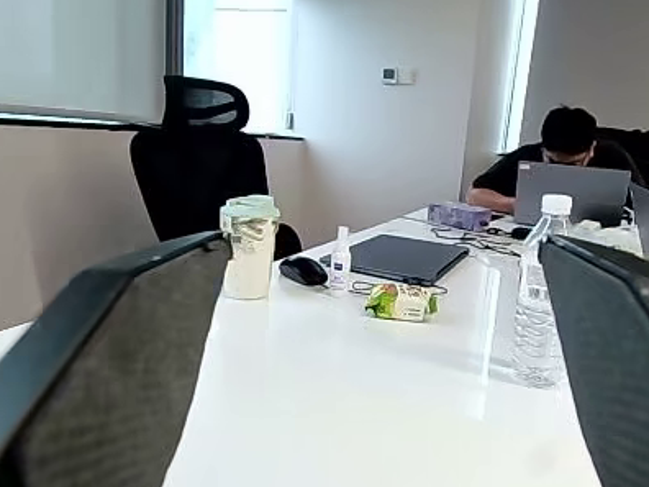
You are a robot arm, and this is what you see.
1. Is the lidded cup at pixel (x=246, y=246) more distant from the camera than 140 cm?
No
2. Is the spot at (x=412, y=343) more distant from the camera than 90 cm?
No
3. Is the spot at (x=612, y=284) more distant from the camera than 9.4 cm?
No
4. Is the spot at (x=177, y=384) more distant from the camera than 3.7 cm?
Yes
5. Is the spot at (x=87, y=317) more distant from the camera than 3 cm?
Yes
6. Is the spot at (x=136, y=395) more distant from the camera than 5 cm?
Yes
